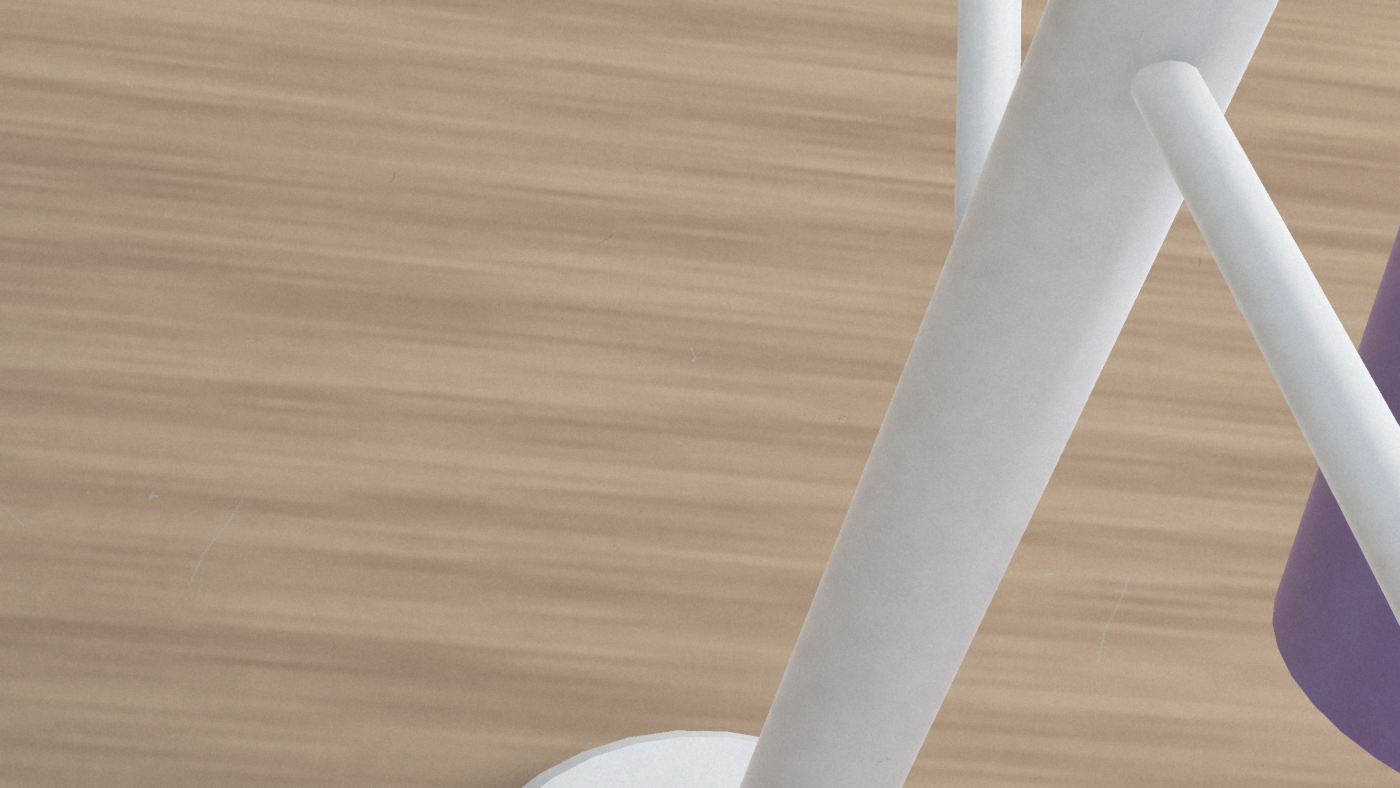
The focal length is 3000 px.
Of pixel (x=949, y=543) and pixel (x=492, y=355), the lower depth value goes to pixel (x=949, y=543).
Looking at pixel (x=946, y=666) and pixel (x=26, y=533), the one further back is pixel (x=26, y=533).
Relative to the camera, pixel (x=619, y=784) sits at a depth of 523 mm.
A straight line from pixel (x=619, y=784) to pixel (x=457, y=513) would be 71 mm long.
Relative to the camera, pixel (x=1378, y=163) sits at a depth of 668 mm.
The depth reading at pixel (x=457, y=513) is 567 mm.
